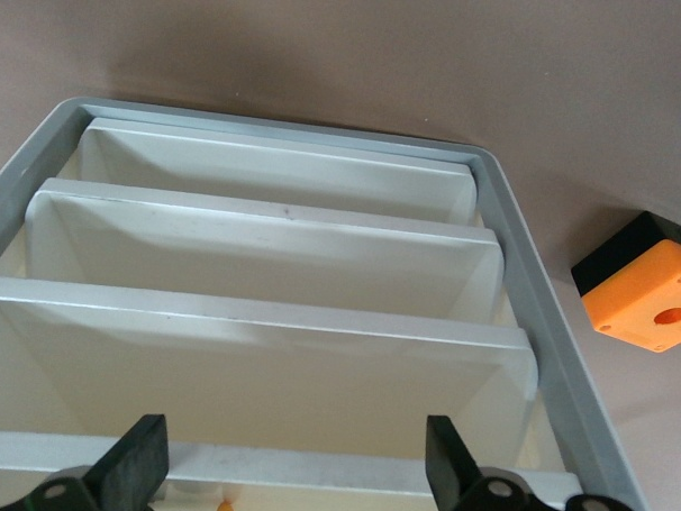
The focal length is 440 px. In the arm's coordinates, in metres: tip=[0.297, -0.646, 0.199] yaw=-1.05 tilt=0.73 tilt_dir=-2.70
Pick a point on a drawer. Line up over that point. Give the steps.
Drawer: pixel (333, 470)
Spot straight below the gripper: (297, 438)
Gap right in the image ≈ 0.015 m
Gap up in the image ≈ 0.005 m (measured parallel to the ground, though from here the point appears below the landing spot)
Image right, in the arm's axes = (cos(yaw), sin(yaw)) = (cos(-1.05), sin(-1.05)) = (0.498, -0.867)
Image up, in the arm's axes = (-sin(yaw), cos(yaw)) = (0.867, 0.498)
Move = gap right × image right + gap up × image up = 0.015 × (0.498, -0.867) + 0.005 × (0.867, 0.498) = (0.012, -0.011) m
New position = tip + move = (0.297, -0.646) + (0.012, -0.011) = (0.309, -0.657) m
Distance to move = √(0.012² + (-0.011)²) = 0.016 m
Lined up to begin with (within 0.02 m)? 0.016 < 0.02, so yes
